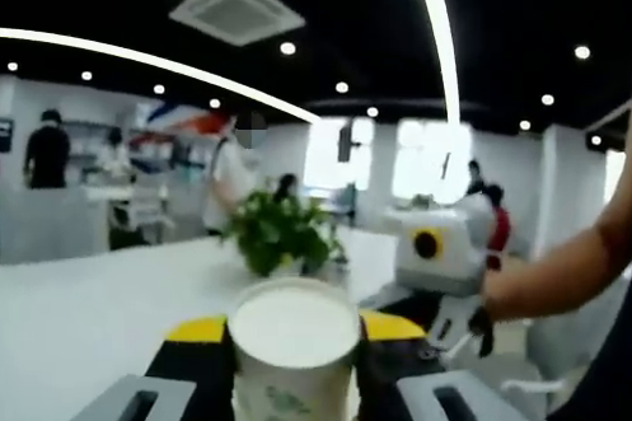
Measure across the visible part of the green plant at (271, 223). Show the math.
Actual size: about 31.8 cm
Edge pixels: (248, 197), (314, 270)
Size in the image = sqrt((314 - 248)^2 + (270 - 197)^2) = 98 px
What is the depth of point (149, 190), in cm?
266.7
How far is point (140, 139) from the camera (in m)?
4.666
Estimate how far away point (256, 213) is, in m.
0.814
